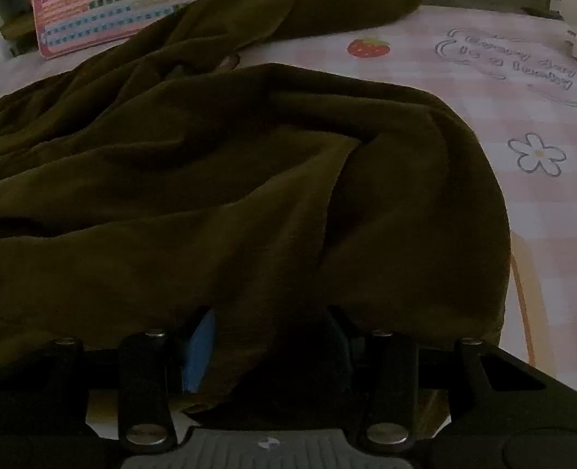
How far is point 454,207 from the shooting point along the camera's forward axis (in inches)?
6.11

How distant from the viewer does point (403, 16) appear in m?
0.365

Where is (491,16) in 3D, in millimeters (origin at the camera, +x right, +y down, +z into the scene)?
(223, -231, 356)

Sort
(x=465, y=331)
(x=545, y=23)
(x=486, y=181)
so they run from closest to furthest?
(x=465, y=331) < (x=486, y=181) < (x=545, y=23)

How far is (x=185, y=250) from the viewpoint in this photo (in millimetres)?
161

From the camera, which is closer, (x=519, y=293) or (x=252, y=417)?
(x=252, y=417)

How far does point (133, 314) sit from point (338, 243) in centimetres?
8.6

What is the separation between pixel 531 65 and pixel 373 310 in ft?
0.983

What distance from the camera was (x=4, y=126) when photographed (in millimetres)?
303

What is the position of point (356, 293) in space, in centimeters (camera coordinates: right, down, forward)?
(2.5, 2.2, 14.8)

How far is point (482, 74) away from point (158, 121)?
256mm

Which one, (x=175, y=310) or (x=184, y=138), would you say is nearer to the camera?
(x=175, y=310)

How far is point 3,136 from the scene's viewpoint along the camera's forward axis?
28.9 cm

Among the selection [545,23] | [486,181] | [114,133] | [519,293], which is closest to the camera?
[486,181]

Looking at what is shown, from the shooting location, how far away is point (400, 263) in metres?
0.150

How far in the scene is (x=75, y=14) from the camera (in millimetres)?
406

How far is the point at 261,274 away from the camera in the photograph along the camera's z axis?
15.1 centimetres

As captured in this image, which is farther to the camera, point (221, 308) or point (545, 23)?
point (545, 23)

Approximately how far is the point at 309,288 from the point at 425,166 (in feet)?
0.233

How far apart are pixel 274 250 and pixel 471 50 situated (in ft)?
0.958

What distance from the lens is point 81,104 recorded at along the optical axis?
0.280 m

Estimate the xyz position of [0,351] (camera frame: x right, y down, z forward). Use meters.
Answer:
(-0.128, 0.054, 0.145)

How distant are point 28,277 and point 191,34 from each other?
0.234m
